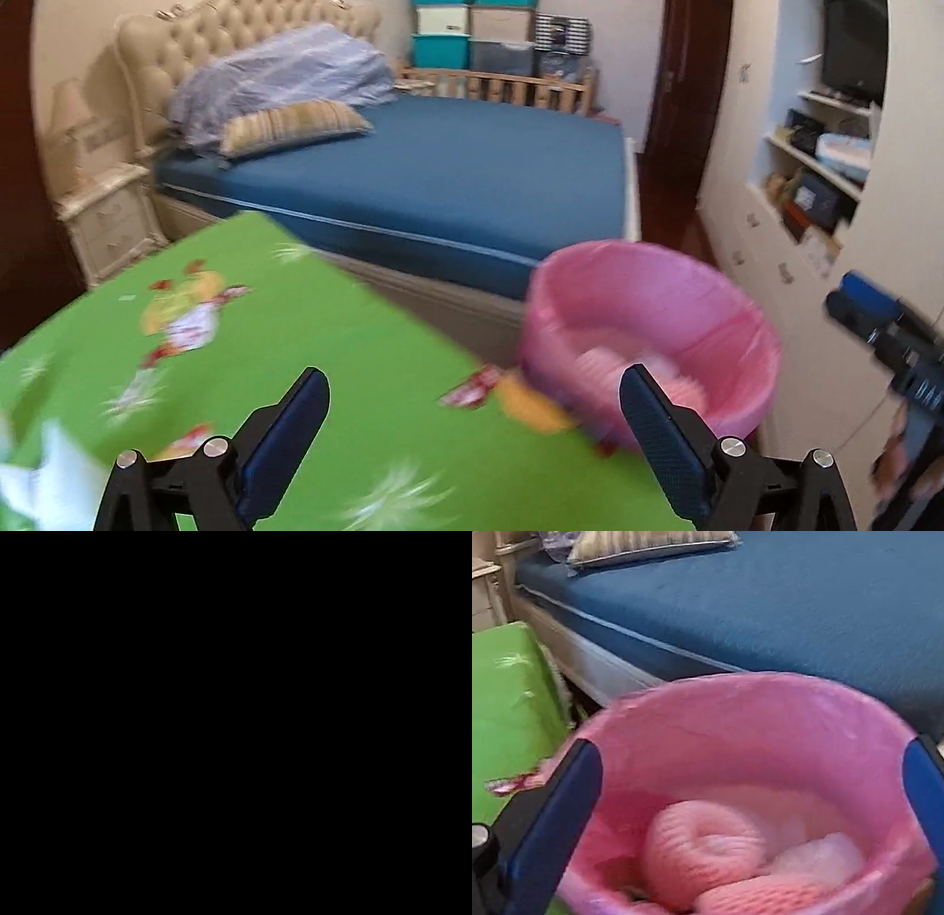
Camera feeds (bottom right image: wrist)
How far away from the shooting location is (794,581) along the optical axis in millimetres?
1001

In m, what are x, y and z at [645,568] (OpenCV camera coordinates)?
(-0.194, -0.458, 1.287)

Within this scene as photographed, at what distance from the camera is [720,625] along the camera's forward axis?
852 mm

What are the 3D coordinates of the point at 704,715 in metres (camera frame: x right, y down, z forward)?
(-0.003, -0.006, 0.359)

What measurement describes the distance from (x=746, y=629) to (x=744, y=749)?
0.480m

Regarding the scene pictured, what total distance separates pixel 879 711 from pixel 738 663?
534 mm

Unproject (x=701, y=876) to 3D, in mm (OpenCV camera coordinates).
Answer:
(-6, 101, 283)

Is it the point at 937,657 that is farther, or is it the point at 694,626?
the point at 694,626

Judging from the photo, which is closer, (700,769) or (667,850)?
(667,850)

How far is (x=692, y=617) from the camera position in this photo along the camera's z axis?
0.917 m

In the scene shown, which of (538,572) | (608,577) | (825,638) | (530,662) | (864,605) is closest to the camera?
(530,662)

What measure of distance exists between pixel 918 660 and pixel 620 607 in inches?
29.59

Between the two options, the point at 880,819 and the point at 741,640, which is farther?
the point at 741,640

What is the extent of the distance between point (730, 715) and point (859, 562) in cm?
91.0

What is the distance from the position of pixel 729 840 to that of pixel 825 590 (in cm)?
76.1

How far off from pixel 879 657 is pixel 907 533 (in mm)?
922

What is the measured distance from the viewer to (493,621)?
171.1cm

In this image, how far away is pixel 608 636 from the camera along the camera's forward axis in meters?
1.203

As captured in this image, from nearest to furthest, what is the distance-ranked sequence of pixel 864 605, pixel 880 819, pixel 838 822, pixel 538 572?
pixel 880 819
pixel 838 822
pixel 864 605
pixel 538 572

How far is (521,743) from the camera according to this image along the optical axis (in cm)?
35.3

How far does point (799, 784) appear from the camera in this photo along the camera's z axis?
14.71 inches

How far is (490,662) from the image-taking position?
50.5 centimetres

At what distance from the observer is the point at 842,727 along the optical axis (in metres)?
0.316
